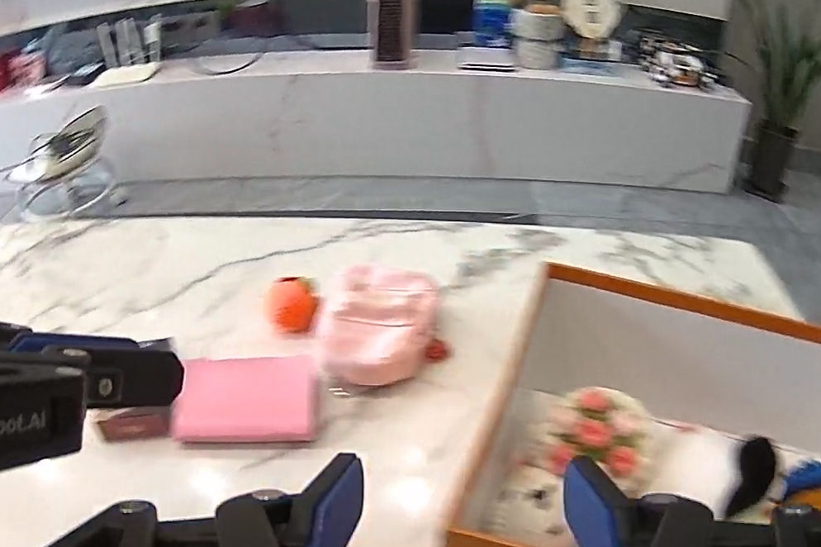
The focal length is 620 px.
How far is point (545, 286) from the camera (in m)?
0.40
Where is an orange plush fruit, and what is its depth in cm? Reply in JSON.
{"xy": [292, 305], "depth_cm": 49.4}
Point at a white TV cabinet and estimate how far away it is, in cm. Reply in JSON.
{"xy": [394, 127], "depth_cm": 157.5}
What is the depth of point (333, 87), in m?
1.50
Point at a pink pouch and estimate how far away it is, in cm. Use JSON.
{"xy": [381, 331], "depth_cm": 46.1}
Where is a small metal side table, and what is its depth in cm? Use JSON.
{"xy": [63, 160], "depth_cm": 131.0}
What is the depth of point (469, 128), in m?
1.59
